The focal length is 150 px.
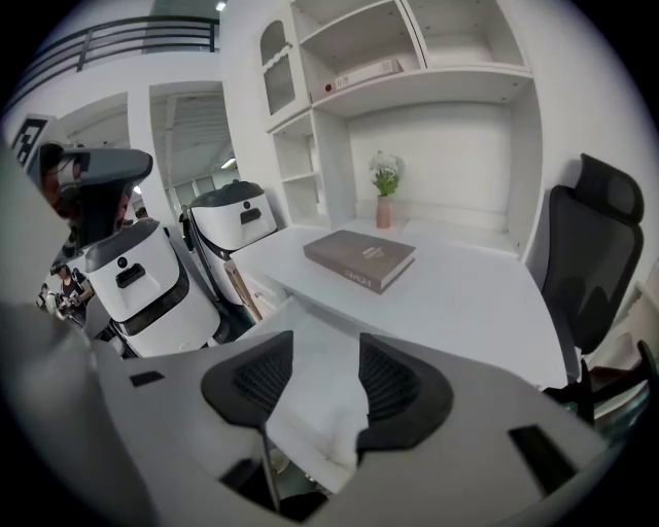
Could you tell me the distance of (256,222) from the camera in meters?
1.031

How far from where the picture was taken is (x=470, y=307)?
228 millimetres

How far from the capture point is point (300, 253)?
1.717 ft

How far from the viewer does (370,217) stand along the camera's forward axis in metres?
0.782

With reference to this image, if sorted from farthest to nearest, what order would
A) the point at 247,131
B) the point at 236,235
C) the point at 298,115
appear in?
1. the point at 247,131
2. the point at 236,235
3. the point at 298,115

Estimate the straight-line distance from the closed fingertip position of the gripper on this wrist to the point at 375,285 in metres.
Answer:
0.217

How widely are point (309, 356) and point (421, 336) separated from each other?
0.794ft

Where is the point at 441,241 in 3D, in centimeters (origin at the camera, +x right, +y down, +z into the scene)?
(37.0, -5.9, 44.5)

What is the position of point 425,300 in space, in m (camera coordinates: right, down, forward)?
(0.187, 0.079, 0.267)

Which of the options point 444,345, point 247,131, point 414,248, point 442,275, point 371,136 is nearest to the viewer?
point 444,345

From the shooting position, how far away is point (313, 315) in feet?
1.381

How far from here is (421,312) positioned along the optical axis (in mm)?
245

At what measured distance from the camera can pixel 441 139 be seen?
0.435 metres

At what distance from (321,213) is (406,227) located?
0.544 meters

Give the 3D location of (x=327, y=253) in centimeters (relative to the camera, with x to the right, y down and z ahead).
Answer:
(-0.2, -1.5, 41.2)

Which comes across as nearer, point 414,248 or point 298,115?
point 414,248

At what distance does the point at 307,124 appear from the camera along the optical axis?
1.866ft

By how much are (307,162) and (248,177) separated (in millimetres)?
861

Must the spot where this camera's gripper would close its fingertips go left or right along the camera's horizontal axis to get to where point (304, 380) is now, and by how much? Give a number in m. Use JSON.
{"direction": "left", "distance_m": 0.044}

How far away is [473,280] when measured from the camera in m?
0.282

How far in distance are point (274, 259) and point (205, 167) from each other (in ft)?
20.615

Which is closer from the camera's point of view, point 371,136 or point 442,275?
point 442,275

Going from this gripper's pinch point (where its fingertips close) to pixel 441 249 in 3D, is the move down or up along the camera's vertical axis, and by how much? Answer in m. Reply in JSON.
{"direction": "up", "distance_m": 0.082}

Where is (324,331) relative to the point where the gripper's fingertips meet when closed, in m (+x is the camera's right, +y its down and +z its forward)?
(-0.003, 0.130, 0.263)

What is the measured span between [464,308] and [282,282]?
40.8 centimetres

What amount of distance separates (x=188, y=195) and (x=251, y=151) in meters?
5.373

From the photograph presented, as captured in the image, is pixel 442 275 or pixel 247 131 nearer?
pixel 442 275
